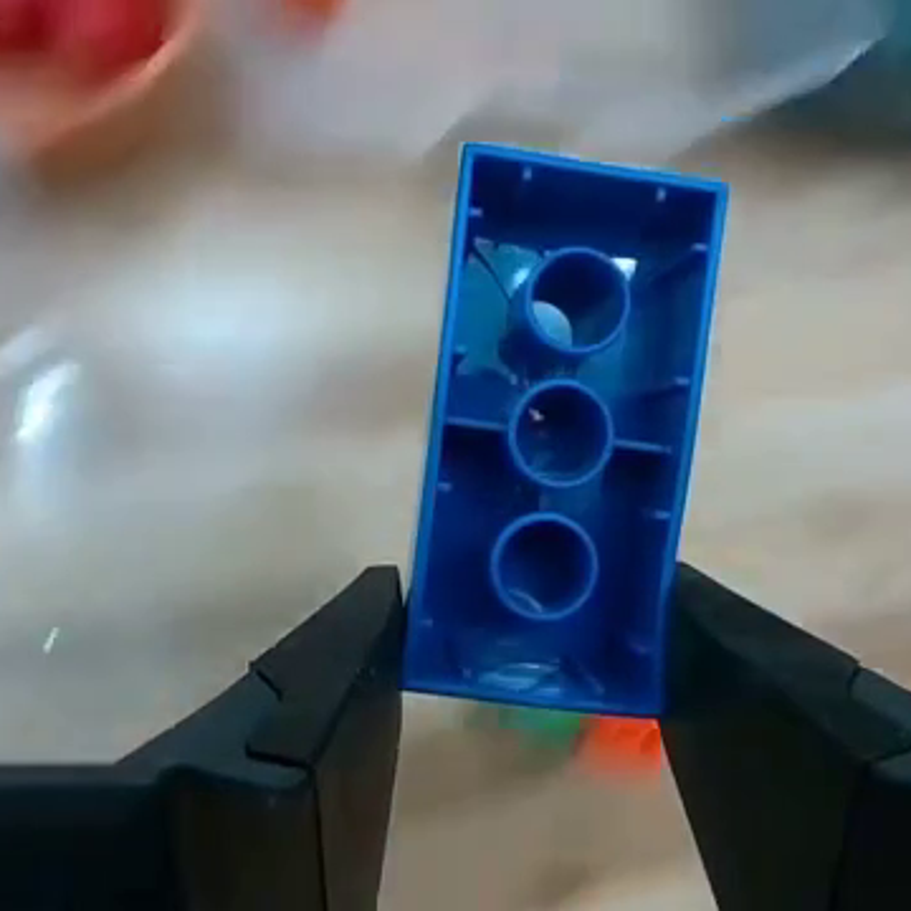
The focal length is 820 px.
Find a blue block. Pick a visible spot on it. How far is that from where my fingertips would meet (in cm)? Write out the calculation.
Where the fingertips would meet: pixel (521, 608), depth ≈ 11.0 cm
Blue block: pixel (636, 251), depth ≈ 10.2 cm
Forward = object depth − fingertip depth = 10.2 − 11.0 = -0.8 cm
Right of the fingertips ≈ 1.4 cm
Down from the fingertips ≈ -4.6 cm
Distance = √(forward² + right² + down²) = √((-0.8)² + 1.4² + (-4.6)²) = 4.9 cm
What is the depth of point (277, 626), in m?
0.266
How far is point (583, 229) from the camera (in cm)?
10.1
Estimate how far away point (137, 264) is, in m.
0.256
